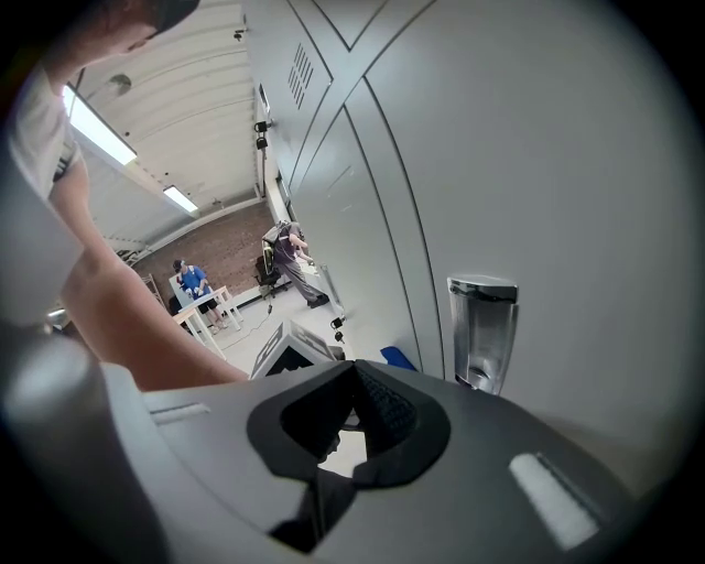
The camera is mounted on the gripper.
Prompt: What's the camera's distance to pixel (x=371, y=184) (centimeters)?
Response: 11.9

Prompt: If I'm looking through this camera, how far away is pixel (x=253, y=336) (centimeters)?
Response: 222.6

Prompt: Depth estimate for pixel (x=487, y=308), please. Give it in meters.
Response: 0.081

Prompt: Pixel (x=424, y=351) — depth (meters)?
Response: 0.154

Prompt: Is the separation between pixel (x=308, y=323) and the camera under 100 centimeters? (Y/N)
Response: N

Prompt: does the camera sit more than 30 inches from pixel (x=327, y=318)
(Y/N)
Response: Y

